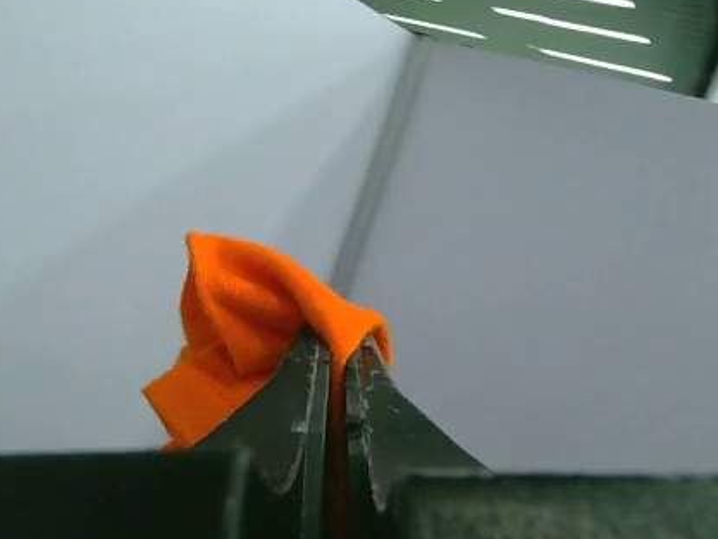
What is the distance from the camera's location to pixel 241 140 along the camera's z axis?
71.0 cm

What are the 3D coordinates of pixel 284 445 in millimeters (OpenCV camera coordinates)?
(-9, 22, 83)

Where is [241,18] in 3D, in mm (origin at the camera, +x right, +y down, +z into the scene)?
(-116, -248, 656)

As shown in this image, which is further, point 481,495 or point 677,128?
point 677,128

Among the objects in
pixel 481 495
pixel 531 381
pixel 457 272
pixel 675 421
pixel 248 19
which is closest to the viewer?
pixel 481 495

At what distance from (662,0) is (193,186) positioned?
1.318 metres

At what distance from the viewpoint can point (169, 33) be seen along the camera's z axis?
0.596 m

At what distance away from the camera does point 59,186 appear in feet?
1.835

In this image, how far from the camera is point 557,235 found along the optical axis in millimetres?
811

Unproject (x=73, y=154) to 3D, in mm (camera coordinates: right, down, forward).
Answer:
(-241, -97, 560)

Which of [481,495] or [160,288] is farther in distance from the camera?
[160,288]

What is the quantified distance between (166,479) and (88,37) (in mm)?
581

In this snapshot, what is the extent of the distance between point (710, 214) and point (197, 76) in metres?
0.559

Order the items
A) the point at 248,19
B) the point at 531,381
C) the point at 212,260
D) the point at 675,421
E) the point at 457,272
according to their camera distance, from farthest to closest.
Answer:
the point at 457,272 > the point at 531,381 > the point at 675,421 > the point at 248,19 > the point at 212,260

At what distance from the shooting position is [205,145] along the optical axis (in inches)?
26.49

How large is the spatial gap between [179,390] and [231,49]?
57.3 cm

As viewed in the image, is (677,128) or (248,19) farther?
(677,128)

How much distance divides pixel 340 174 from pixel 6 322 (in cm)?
44.4

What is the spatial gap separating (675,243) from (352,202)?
0.401 metres

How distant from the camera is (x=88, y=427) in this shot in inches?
26.34

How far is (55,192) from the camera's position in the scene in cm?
55.8

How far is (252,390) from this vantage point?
0.143 m

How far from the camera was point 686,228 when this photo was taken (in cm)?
74.2
